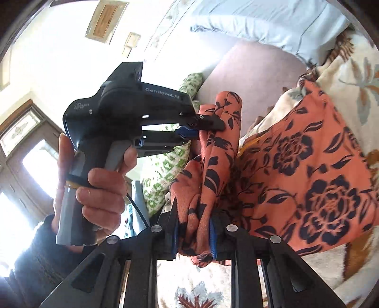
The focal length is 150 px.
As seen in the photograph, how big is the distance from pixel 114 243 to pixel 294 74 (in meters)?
0.50

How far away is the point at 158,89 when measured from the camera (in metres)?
0.12

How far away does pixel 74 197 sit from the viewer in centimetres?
8.8

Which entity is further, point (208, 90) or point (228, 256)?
point (208, 90)

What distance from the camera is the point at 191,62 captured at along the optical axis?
636mm

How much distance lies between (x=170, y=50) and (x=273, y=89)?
22.87 inches

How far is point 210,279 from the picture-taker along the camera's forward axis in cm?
20.8

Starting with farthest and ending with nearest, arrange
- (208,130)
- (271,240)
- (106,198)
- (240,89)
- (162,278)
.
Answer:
(240,89) > (162,278) > (208,130) > (106,198) > (271,240)

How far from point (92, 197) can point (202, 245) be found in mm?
87

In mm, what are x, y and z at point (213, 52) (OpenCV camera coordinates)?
(110, -542, 573)

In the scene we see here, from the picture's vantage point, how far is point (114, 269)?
0.155ft

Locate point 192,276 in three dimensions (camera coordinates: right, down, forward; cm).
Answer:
(0.1, 25.1, 24.9)

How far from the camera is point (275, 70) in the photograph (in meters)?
0.31

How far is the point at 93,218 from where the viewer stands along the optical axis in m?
0.09

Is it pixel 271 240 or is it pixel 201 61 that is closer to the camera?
pixel 271 240

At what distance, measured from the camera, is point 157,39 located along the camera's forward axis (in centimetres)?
56.7

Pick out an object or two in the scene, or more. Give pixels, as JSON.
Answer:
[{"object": "door", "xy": [21, 152]}]

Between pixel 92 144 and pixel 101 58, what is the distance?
102.8cm
